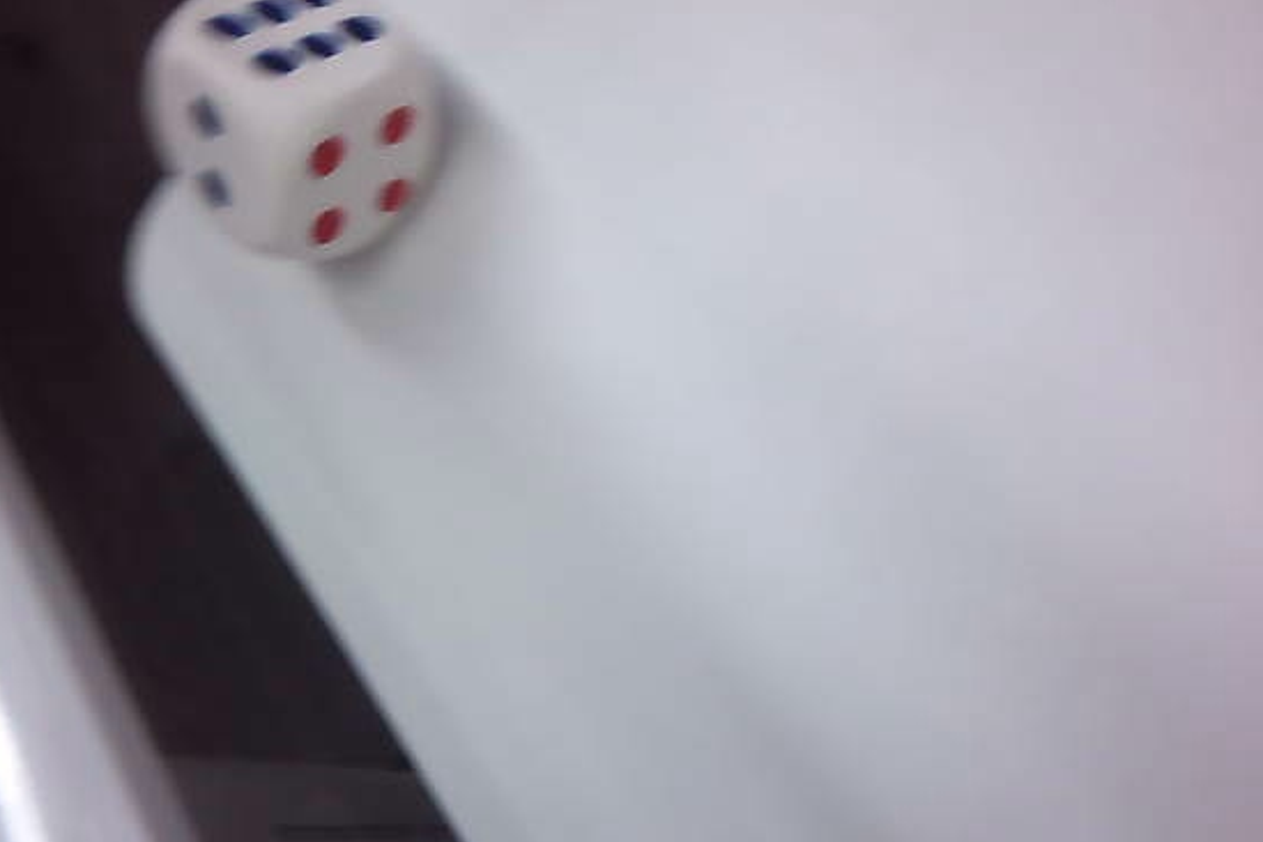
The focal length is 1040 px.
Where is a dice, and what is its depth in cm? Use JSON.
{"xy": [295, 111], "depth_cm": 36.8}
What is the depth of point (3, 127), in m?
1.917
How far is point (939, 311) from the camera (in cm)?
33.8
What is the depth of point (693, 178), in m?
0.393
